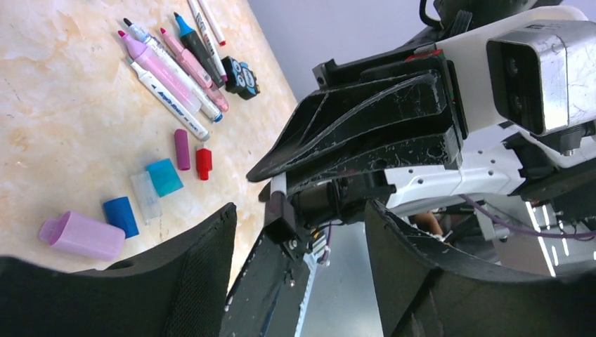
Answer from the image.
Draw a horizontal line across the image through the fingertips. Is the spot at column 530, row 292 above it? no
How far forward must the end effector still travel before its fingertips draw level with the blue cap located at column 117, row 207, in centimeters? 4.0 centimeters
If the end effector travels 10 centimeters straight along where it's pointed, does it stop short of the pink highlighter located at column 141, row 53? yes
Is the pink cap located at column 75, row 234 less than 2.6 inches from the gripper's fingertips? no
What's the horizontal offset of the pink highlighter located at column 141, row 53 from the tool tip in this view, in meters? left: 0.157 meters
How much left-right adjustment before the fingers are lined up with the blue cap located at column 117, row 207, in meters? left: 0.137 meters
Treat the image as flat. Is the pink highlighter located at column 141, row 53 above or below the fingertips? above
